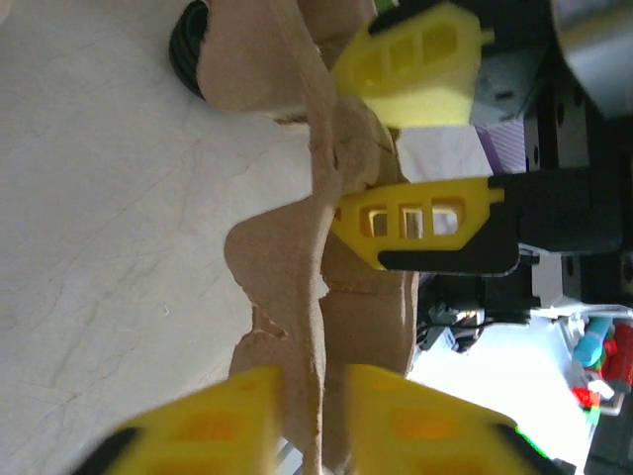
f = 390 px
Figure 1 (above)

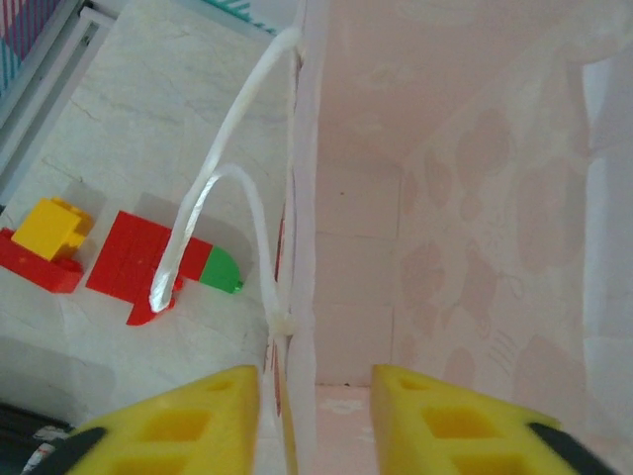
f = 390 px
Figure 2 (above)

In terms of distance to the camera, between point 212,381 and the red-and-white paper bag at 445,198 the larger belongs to the red-and-white paper bag at 445,198.
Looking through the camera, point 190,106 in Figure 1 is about 36.7 centimetres away.
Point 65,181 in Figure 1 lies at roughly 30.0 centimetres from the camera.
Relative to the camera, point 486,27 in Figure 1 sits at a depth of 10.0 centimetres.
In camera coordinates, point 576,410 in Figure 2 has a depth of 15.0 centimetres.
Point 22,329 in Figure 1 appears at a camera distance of 27.4 centimetres.
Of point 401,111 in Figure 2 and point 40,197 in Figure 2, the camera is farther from point 40,197 in Figure 2.
